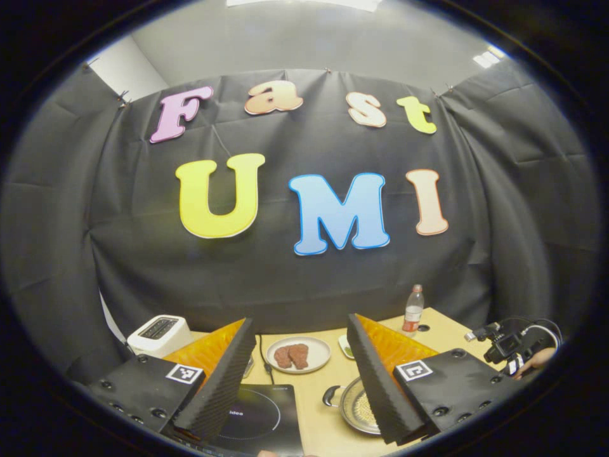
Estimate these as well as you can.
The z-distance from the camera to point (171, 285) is 25.6 inches.
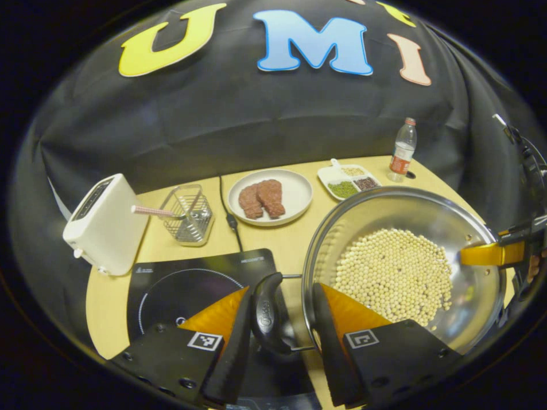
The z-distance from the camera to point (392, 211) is 8.6 inches.
